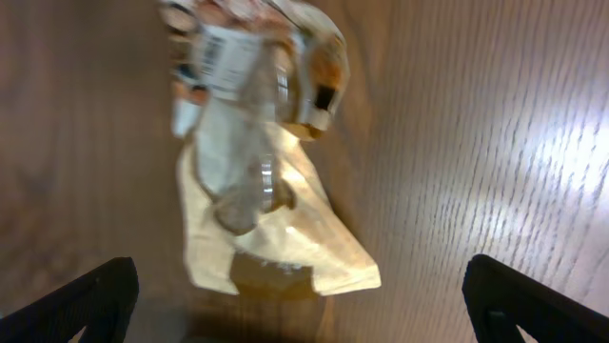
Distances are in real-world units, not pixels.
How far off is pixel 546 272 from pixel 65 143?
37.7 centimetres

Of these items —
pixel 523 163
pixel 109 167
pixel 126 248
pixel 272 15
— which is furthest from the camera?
pixel 126 248

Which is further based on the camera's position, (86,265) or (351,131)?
(86,265)

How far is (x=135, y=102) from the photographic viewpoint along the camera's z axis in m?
0.227

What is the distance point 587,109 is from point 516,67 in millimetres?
49

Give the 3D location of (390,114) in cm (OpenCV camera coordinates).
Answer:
(5.7, -3.6, 19.9)

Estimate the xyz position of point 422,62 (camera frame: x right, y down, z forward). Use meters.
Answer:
(0.073, -0.065, 0.187)

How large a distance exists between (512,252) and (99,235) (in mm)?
333

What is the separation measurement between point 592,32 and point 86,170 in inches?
14.02

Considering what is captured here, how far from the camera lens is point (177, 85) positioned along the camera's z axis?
21.6cm

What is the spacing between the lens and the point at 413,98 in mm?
194

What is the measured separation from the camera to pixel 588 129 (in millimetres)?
182

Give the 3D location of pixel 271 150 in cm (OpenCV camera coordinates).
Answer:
(-1.7, -1.1, 17.3)

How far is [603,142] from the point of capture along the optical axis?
0.183 m

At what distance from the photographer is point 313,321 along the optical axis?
10.33 inches

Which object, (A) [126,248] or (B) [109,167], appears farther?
(A) [126,248]

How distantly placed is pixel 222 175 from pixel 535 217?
214 mm

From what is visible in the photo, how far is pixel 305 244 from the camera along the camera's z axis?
0.178 metres

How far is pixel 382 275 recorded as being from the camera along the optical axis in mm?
237

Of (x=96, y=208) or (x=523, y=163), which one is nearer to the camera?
(x=523, y=163)

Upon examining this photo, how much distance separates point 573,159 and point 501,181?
41 millimetres

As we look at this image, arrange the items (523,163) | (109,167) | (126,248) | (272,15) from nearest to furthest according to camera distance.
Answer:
(272,15), (523,163), (109,167), (126,248)

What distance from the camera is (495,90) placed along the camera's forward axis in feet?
0.605
